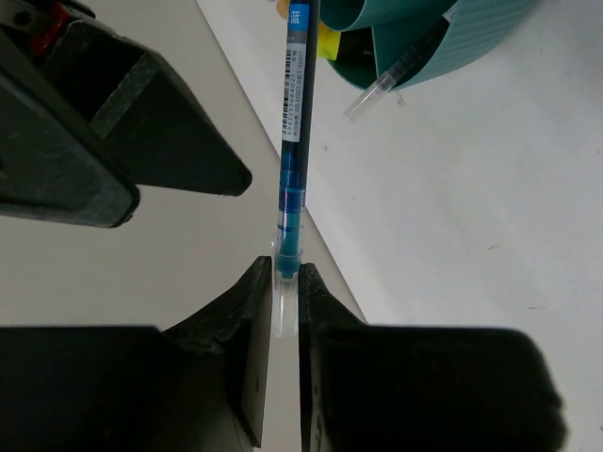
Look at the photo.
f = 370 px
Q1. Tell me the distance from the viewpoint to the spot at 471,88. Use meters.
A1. 0.301 m or so.

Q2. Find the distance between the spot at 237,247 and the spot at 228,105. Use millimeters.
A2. Around 261 mm, point to point.

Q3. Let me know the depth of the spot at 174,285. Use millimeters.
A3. It's about 545 mm away.

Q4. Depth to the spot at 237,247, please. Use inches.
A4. About 23.4 in.

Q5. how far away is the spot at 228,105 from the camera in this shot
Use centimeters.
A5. 66.3 cm, roughly.

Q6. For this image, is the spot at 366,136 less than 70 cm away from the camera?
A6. yes

